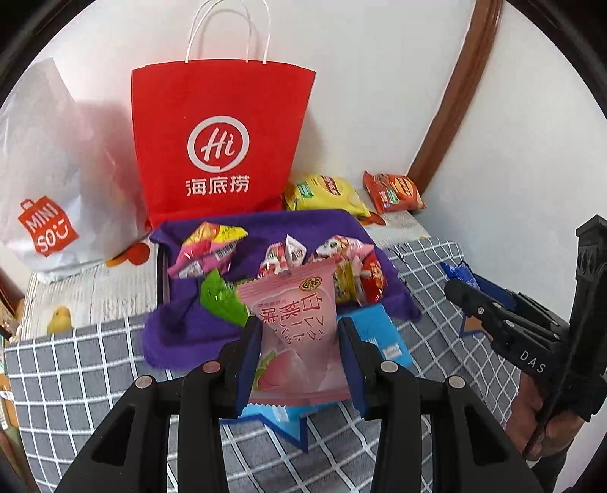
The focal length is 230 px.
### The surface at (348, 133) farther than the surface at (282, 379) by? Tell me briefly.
35.2 cm.

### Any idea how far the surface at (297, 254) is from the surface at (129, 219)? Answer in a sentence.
It comes to 26.9 cm.

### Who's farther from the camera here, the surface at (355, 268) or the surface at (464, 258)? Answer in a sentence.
The surface at (464, 258) is the more distant one.

